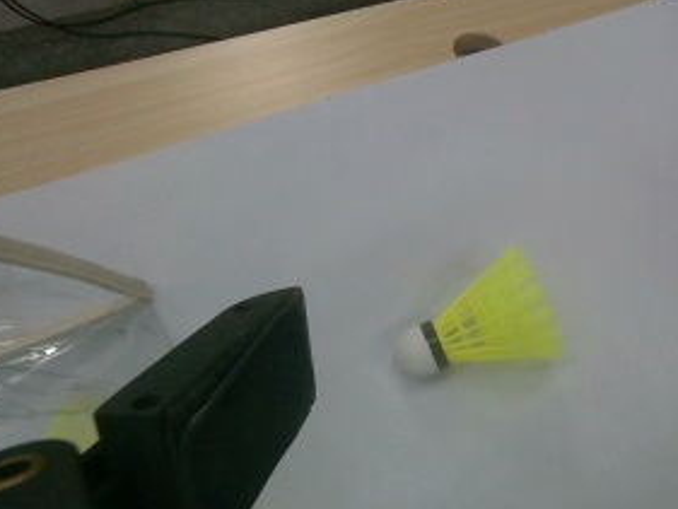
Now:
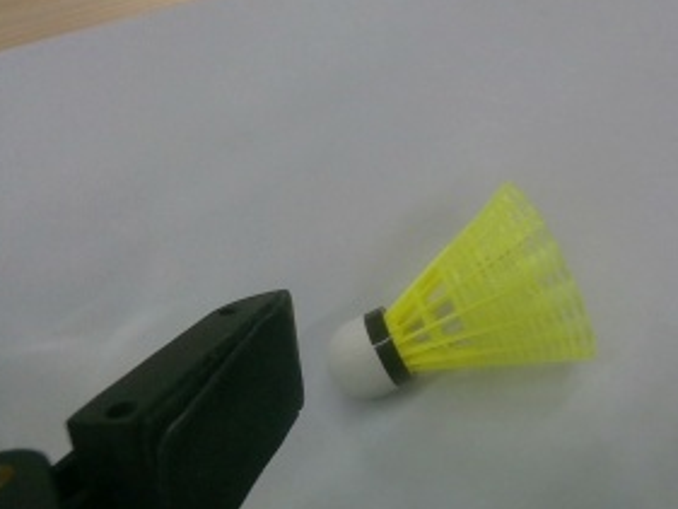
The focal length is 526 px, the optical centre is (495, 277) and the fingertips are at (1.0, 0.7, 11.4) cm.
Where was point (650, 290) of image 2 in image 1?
[607, 316]
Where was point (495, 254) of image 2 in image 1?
[504, 289]
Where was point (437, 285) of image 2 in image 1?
[468, 307]
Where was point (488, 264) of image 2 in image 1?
[499, 294]
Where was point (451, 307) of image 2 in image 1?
[475, 321]
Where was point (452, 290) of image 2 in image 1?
[477, 310]
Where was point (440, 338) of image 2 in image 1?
[467, 340]
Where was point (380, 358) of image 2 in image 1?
[431, 350]
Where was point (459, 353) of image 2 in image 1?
[477, 350]
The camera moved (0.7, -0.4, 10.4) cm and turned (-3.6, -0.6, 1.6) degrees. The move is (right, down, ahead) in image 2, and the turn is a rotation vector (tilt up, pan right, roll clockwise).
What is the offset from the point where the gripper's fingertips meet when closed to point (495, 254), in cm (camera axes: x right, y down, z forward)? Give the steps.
Same point in image 1: (504, 289)
Lens distortion: small
With the camera's turn undone = (504, 289) rotated by (3.6, 0.6, -1.6) degrees = (509, 256)
Shift in x = 509 - 495 = 14 px
Pixels from centre = 509 - 495 = 14 px
Depth = (focal length · move right - pixels from centre · move ahead) / shift = (526 · 0.7 - 14 · 10.4) / 14 = (368.2 - 145.6) / 14 = 222.6 / 14 = 15.9 cm
Right of the camera = (x - centre x) · depth / focal length = (495 - 495) · 15.9 / 526 = 0.0 cm
Down from the camera = (y - centre y) · depth / focal length = (254 - 277) · 15.9 / 526 = -0.7 cm
From the fingertips = (right, down, depth) - fingertips = (0.0, -0.7, 15.9) - (1.0, 0.7, 11.4) = (-1.0, -1.4, 4.5) cm
Is that point where the fingertips would close? no
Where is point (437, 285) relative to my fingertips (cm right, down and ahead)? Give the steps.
Same point in image 1: (468, 307)
Lens distortion: small
With the camera's turn undone = (468, 307) rotated by (3.6, 0.6, -1.6) degrees = (474, 275)
Shift in x = 474 - 437 = 37 px
Pixels from centre = 474 - 495 = -21 px
Depth = (focal length · move right - pixels from centre · move ahead) / shift = (526 · 0.7 - (-21) · 10.4) / 37 = (368.2 - (-218.4)) / 37 = 586.6 / 37 = 15.9 cm
Right of the camera = (x - centre x) · depth / focal length = (437 - 495) · 15.9 / 526 = -1.8 cm
Down from the camera = (y - centre y) · depth / focal length = (285 - 277) · 15.9 / 526 = 0.2 cm
From the fingertips = (right, down, depth) - fingertips = (-1.8, 0.2, 15.9) - (1.0, 0.7, 11.4) = (-2.8, -0.5, 4.5) cm
Is that point where the fingertips would close? no
